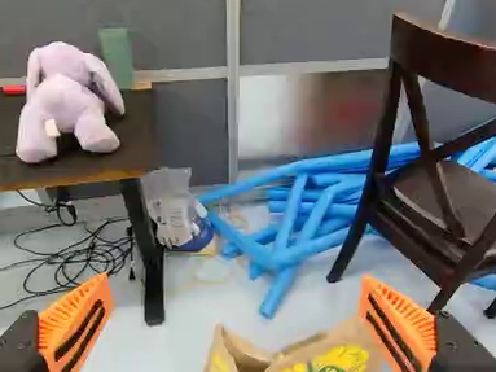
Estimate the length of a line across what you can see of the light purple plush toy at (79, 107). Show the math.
True size: about 23.3 cm
Edges: (26, 99), (122, 114)
Size in pixels = sqrt((122 - 26)^2 + (114 - 99)^2) = 97 px
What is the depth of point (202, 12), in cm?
101.6
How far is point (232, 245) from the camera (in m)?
1.300
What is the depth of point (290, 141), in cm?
142.6
